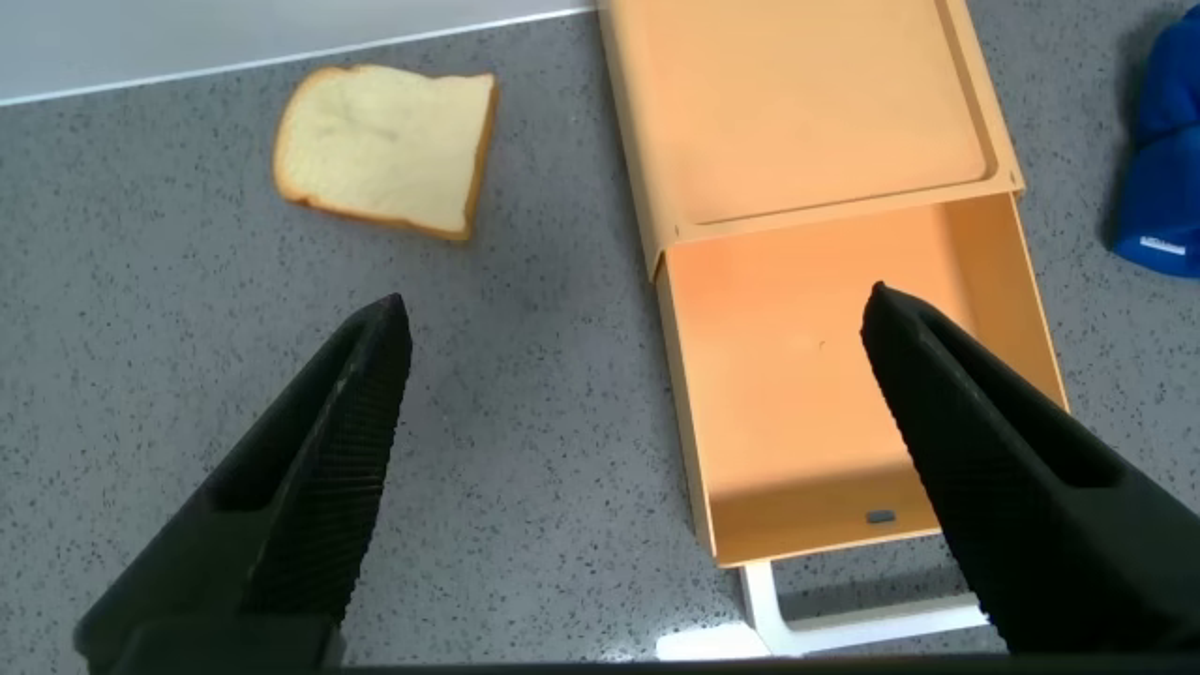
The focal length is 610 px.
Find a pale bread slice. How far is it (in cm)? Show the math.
Pixel: (385, 128)
Edge pixels: (282, 119), (484, 160)
Apparent span = √((484 - 282)² + (160 - 119)²) = 206 px
Real span ≈ 13.6 cm
Distance = focal length · real span / apparent span = 610 · 13.6 / 206 = 40.3 cm
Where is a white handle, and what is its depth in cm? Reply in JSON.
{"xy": [794, 638], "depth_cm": 31.6}
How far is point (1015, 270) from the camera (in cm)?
33.0
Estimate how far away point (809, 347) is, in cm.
37.6
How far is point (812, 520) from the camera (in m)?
0.33
